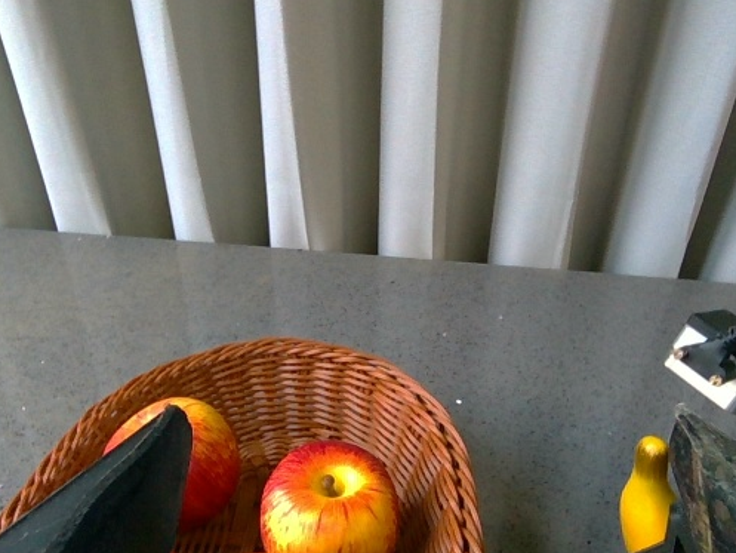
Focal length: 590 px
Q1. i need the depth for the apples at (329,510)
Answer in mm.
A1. 274

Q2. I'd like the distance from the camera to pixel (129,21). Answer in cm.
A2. 63.0

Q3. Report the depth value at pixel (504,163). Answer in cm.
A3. 64.2

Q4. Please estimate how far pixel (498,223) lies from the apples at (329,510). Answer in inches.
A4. 18.5

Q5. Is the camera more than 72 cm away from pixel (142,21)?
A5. No.

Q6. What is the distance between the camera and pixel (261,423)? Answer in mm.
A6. 415

